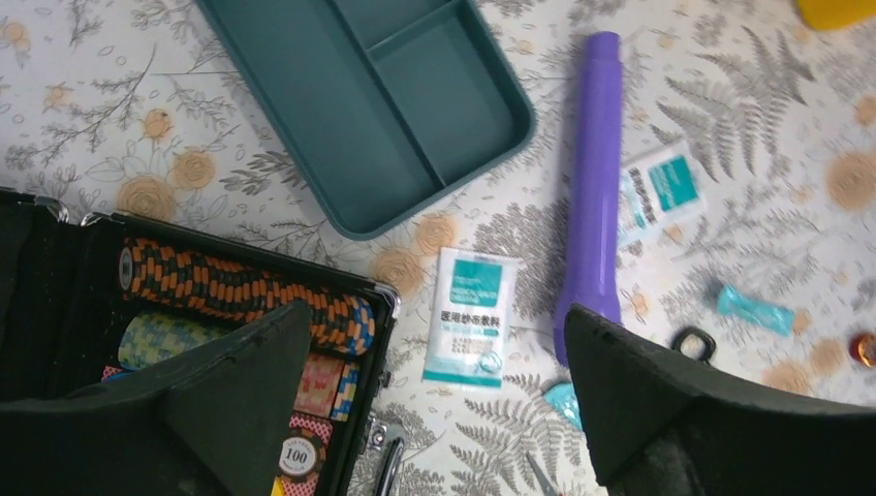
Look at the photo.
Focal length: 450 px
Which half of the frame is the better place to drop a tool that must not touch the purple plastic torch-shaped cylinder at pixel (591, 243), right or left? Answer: Left.
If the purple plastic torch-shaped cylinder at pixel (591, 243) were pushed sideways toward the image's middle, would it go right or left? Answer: Left.
